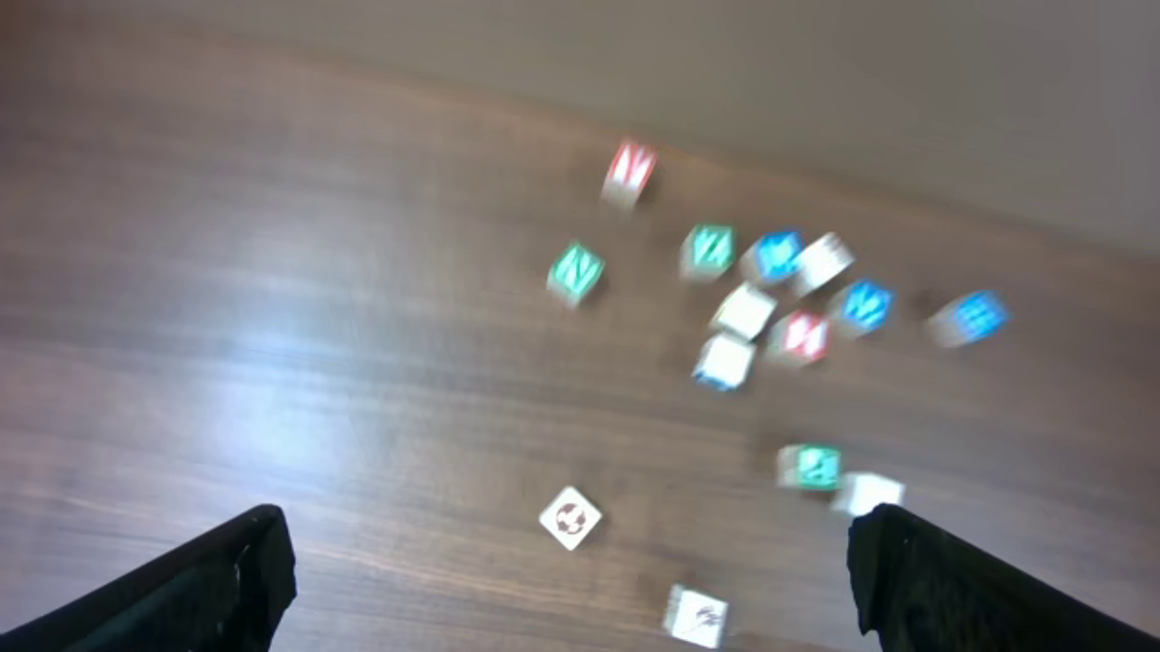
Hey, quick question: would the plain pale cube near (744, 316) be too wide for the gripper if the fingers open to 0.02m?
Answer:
Yes
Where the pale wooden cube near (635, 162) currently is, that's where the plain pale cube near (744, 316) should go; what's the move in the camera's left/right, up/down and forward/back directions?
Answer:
Left 0.080m, then up 0.124m, then forward 0.023m
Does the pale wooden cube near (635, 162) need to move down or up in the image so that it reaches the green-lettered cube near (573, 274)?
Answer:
Down
